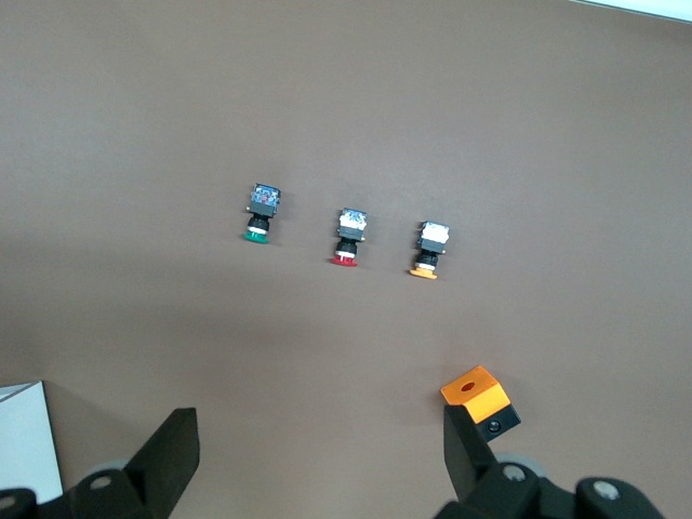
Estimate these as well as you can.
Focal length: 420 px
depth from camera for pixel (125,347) 23.9 in
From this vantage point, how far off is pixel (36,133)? 22.7 in
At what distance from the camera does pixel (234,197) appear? 23.4 in
